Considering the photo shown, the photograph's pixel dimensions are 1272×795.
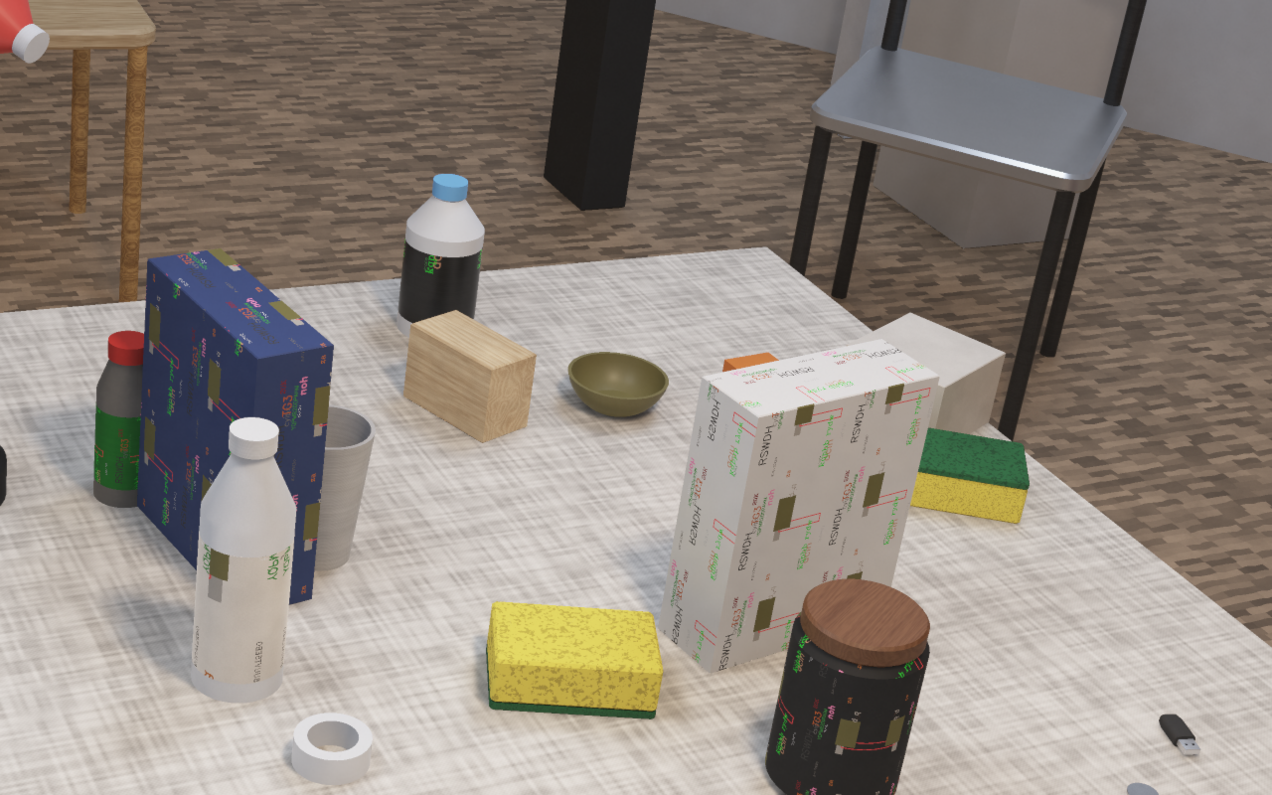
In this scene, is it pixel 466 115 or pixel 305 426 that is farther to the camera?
pixel 466 115

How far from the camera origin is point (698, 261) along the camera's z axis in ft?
6.985

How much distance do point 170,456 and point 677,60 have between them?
3.482 m

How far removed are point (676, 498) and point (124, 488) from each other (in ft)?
1.398

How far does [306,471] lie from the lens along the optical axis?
1447 millimetres

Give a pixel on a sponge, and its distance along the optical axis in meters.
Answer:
[972, 476], 1.727 meters

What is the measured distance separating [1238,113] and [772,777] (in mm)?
3755

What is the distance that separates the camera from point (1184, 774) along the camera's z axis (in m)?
1.465

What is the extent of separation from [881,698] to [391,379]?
2.096ft

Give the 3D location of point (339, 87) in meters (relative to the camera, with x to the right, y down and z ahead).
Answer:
(-0.606, -0.632, 4.403)

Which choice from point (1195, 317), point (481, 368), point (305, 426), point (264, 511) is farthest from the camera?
point (1195, 317)

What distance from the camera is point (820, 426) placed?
144.1cm

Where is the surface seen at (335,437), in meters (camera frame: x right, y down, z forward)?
(-0.215, 0.029, 1.544)

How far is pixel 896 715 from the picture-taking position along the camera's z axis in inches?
52.67

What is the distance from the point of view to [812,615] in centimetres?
133.3

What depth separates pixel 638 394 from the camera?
6.040 feet

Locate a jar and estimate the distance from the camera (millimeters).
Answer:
(849,691), 1322 millimeters

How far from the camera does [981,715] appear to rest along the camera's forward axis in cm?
149.3

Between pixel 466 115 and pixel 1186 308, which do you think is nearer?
pixel 1186 308
